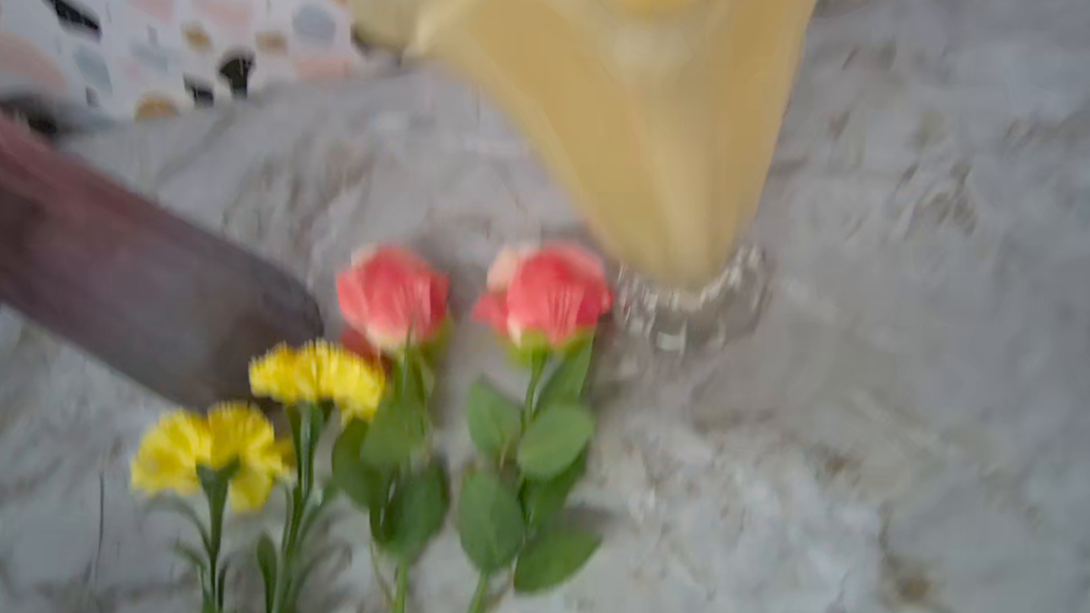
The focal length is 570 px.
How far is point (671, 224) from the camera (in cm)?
21.3
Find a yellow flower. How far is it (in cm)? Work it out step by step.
Position in the image: (318, 371)
Edge pixels: (254, 360), (384, 390)
Apparent span = sqrt((384 - 254)**2 + (390 - 360)**2) = 133 px
Real span ~ 7.2 cm
Depth = focal length * real span / apparent span = 570 * 7.2 / 133 = 30.9 cm
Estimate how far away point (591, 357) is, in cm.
33.9
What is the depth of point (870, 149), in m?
0.345
